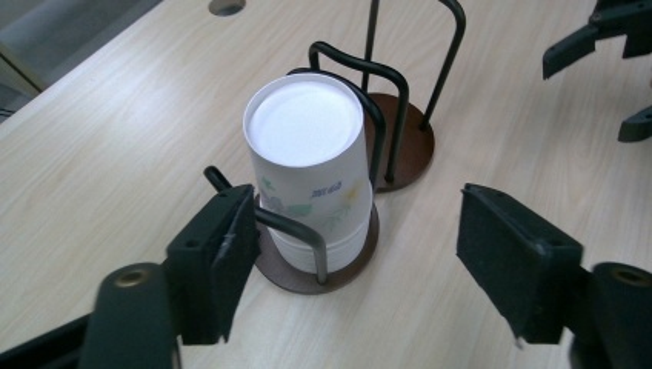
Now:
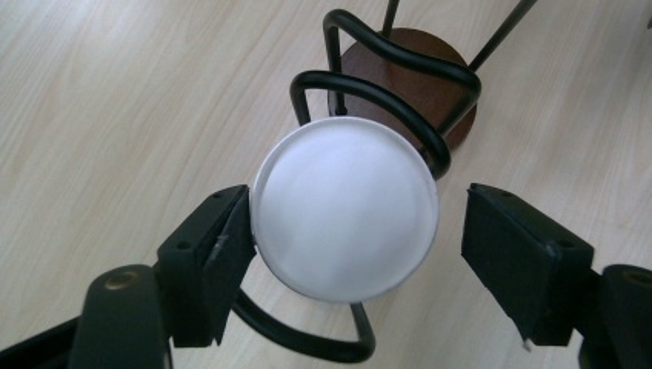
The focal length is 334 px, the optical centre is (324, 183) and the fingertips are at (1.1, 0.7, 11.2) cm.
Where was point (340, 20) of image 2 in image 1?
[319, 46]
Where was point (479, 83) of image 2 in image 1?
[406, 85]
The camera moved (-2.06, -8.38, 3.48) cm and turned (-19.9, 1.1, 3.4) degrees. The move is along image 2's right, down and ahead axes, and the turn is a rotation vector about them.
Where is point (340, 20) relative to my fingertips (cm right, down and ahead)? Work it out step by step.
In image 1: (319, 46)
Lens distortion: small
Without the rotation = (319, 46) rotated by (19.9, -1.1, -3.4) degrees = (296, -119)
Shift in y = -119 - 20 = -139 px
Pixels from centre = -119 - 183 = -302 px
Depth = (focal length * move down - pixels from centre * move ahead) / shift = (334 * (-8.38) - (-302) * 3.48) / (-139) = (-2798.92 - (-1050.96)) / (-139) = -1747.96 / (-139) = 12.6 cm
Right of the camera = (x - centre x) * depth / focal length = (340 - 324) * 12.6 / 334 = 0.6 cm
Down from the camera = (y - centre y) * depth / focal length = (20 - 183) * 12.6 / 334 = -6.1 cm
Offset = (right, down, depth) - fingertips = (0.6, -6.1, 12.6) - (1.1, 0.7, 11.2) = (-0.5, -6.8, 1.4) cm
Between the fingers? no
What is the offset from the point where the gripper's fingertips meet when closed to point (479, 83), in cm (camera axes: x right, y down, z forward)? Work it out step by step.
In image 1: (406, 85)
Lens distortion: small
Without the rotation = (406, 85) rotated by (19.9, -1.1, -3.4) degrees = (403, -67)
Shift in y = -67 - 83 = -150 px
Pixels from centre = -67 - 183 = -250 px
Depth = (focal length * move down - pixels from centre * move ahead) / shift = (334 * (-8.38) - (-250) * 3.48) / (-150) = (-2798.92 - (-870)) / (-150) = -1928.92 / (-150) = 12.9 cm
Right of the camera = (x - centre x) * depth / focal length = (479 - 324) * 12.9 / 334 = 6.0 cm
Down from the camera = (y - centre y) * depth / focal length = (83 - 183) * 12.9 / 334 = -3.9 cm
Offset = (right, down, depth) - fingertips = (6.0, -3.9, 12.9) - (1.1, 0.7, 11.2) = (4.9, -4.6, 1.7) cm
Between the fingers? no
